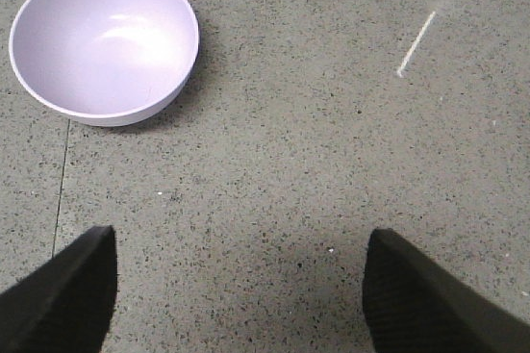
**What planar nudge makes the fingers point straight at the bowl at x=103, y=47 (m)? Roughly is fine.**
Left 0.11 m and up 0.00 m.

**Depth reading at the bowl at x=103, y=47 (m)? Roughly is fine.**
0.40 m.

